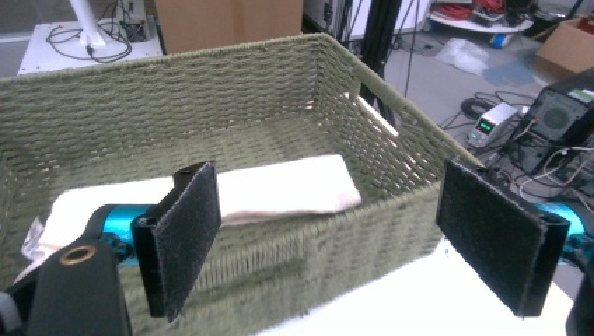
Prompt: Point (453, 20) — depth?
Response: 2249 millimetres

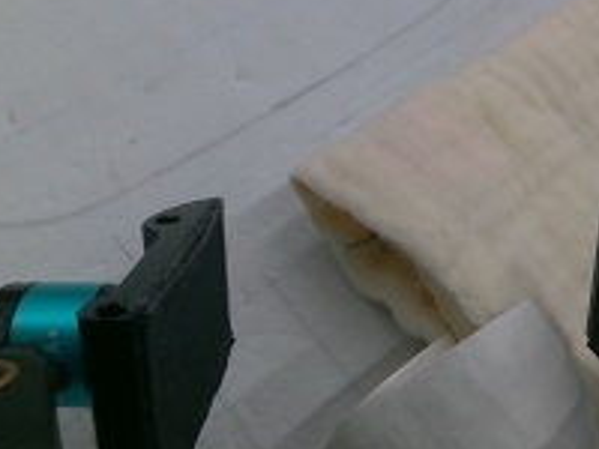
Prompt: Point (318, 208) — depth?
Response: 118 millimetres

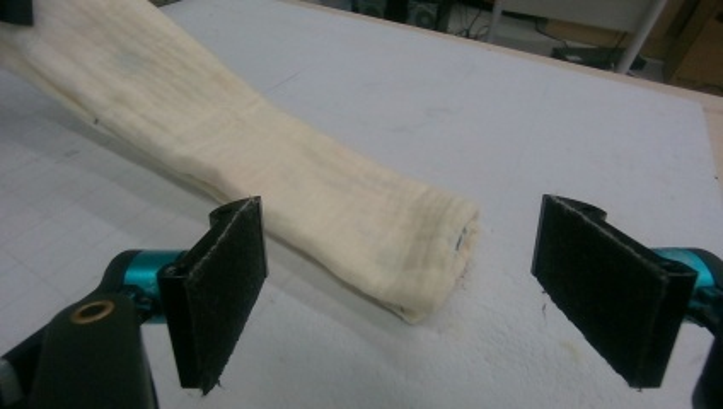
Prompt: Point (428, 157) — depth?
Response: 255 millimetres

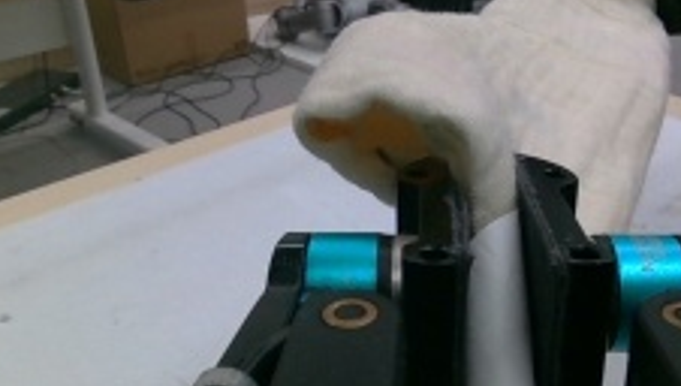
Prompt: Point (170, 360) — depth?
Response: 330 millimetres

